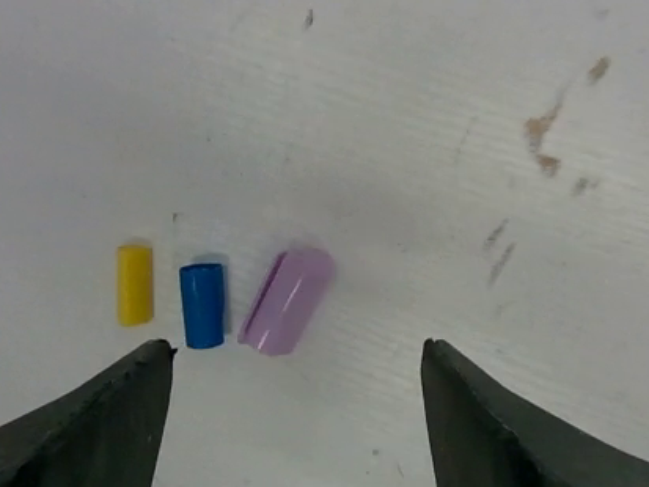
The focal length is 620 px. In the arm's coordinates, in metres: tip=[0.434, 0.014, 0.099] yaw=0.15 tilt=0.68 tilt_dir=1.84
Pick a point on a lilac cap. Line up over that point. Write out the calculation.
Lilac cap: at (286, 300)
Where the gripper would land: (334, 273)
Gap right in the picture ~ -0.016 m
Gap up in the picture ~ -0.008 m
Picture right, in the arm's axes = (cos(yaw), sin(yaw)) = (cos(0.15), sin(0.15)) = (0.989, 0.149)
Picture up, in the arm's axes = (-sin(yaw), cos(yaw)) = (-0.149, 0.989)
Move = gap right * picture right + gap up * picture up = -0.016 * (0.989, 0.149) + (-0.008) * (-0.149, 0.989) = (-0.015, -0.010) m
Target = tip + move = (0.434, 0.014) + (-0.015, -0.010) = (0.419, 0.004) m
Distance to move = sqrt((-0.015)**2 + (-0.010)**2) = 0.018 m
Lined up before moving (within 0.02 m)? 0.018 < 0.02, so yes
